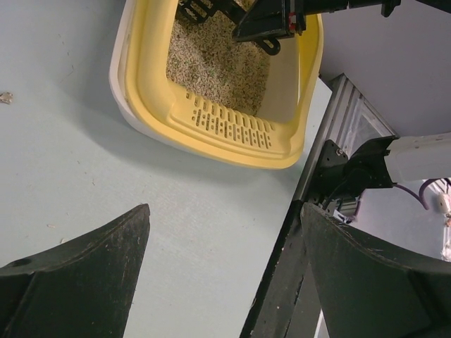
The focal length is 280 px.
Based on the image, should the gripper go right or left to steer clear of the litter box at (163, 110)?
right

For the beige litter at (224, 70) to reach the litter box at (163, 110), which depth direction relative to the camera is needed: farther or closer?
closer

